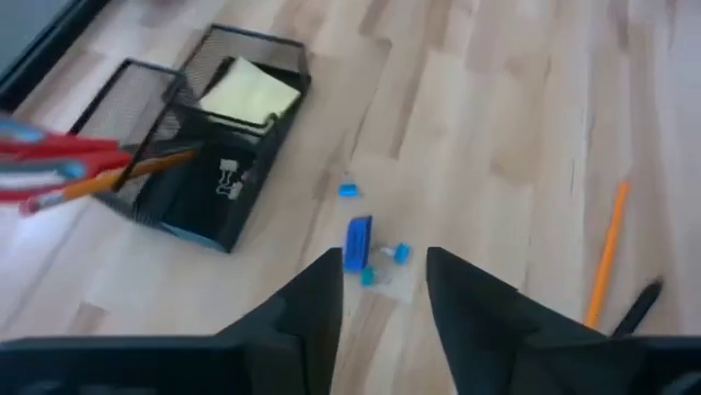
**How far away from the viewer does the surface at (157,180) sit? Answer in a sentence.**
The estimated depth of the surface at (157,180) from the camera is 29.1 cm.

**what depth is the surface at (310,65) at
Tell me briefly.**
The surface at (310,65) sits 39.8 cm from the camera.

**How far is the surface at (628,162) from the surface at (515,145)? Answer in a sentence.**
The vector from the surface at (628,162) to the surface at (515,145) has a length of 11.0 cm.

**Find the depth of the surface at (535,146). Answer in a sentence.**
From the viewpoint of this photo, the surface at (535,146) is 35.4 cm away.

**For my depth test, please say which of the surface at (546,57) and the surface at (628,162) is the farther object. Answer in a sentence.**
Of the surface at (546,57) and the surface at (628,162), the one with the larger depth is the surface at (546,57).

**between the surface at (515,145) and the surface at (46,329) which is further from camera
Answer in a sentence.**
Between the surface at (46,329) and the surface at (515,145), the one that lies farther from the camera is the surface at (515,145).

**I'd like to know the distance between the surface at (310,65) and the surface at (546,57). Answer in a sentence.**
A straight line from the surface at (310,65) to the surface at (546,57) would be 26.9 cm long.

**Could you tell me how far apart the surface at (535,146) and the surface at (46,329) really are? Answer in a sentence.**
distance from the surface at (535,146) to the surface at (46,329) is roughly 46.5 cm

